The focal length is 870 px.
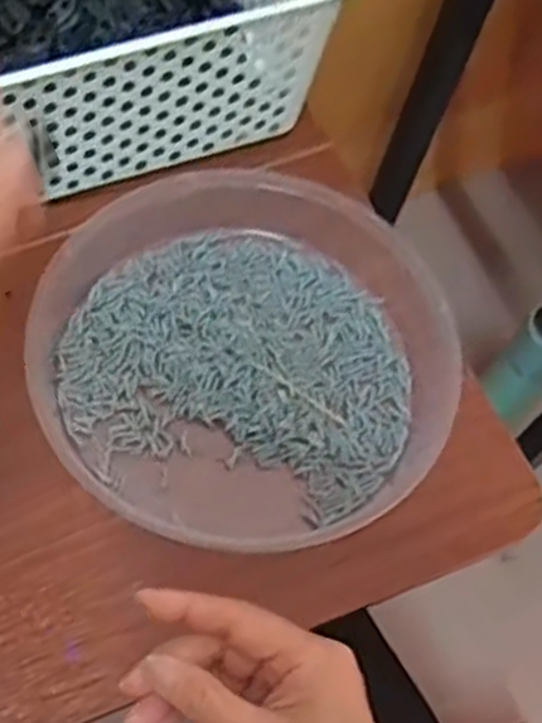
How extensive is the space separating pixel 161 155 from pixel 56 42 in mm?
96

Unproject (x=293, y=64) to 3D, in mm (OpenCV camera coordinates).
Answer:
(8, -165, 565)

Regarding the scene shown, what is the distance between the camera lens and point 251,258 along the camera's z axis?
56.7 cm

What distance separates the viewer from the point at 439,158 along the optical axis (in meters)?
1.284

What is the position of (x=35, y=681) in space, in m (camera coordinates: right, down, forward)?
(-0.122, 0.166, 0.422)

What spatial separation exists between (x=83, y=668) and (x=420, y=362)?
0.263 meters

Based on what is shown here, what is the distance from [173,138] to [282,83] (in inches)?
2.78

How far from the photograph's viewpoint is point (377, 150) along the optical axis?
42.58 inches

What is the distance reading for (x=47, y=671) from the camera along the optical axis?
0.425 metres

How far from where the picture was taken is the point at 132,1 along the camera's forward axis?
613 millimetres

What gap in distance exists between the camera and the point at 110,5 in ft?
1.987

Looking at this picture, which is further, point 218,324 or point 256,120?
point 256,120

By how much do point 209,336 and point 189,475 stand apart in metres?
0.088

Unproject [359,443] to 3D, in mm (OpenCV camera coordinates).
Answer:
(49, 49, 513)

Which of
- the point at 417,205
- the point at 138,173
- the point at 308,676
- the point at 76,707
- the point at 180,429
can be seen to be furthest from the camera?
the point at 417,205

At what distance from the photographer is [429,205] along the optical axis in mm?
1296

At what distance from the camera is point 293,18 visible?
535 mm

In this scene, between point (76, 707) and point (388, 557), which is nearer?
point (76, 707)

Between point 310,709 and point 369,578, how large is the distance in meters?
0.186

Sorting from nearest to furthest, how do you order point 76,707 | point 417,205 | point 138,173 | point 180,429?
point 76,707 < point 180,429 < point 138,173 < point 417,205

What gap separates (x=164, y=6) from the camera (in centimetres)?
62.1

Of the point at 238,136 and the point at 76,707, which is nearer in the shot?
the point at 76,707

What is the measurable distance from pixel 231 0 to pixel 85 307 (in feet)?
0.854
